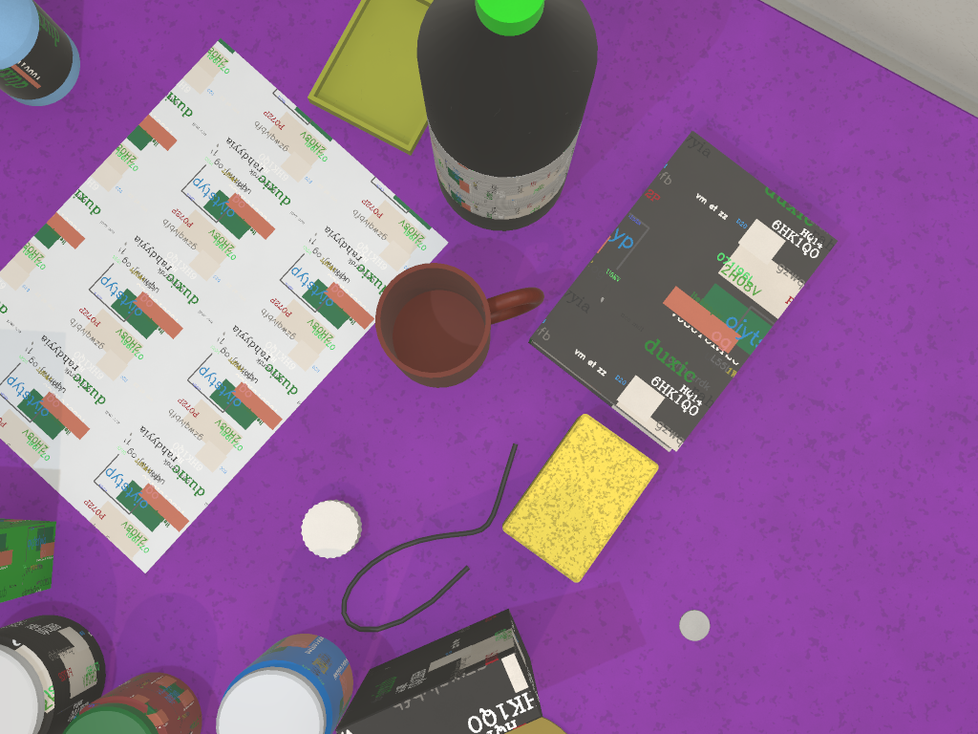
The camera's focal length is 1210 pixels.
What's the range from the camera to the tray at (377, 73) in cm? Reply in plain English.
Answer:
Along the camera's viewing axis, the tray at (377, 73) is 82 cm out.
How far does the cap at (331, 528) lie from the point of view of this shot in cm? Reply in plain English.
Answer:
Along the camera's viewing axis, the cap at (331, 528) is 78 cm out.
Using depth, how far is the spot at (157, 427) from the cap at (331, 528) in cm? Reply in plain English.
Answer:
The Euclidean distance from the spot at (157, 427) to the cap at (331, 528) measures 14 cm.
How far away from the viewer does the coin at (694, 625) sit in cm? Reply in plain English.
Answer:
The distance from the camera to the coin at (694, 625) is 80 cm.
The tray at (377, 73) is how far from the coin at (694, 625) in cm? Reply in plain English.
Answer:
The segment joining the coin at (694, 625) and the tray at (377, 73) has a length of 43 cm.
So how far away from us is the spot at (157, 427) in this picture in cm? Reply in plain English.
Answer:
The z-distance from the camera to the spot at (157, 427) is 81 cm.
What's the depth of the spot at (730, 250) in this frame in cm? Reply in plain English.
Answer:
The z-distance from the camera to the spot at (730, 250) is 79 cm.
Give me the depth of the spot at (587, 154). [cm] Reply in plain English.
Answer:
The distance from the camera to the spot at (587, 154) is 82 cm.
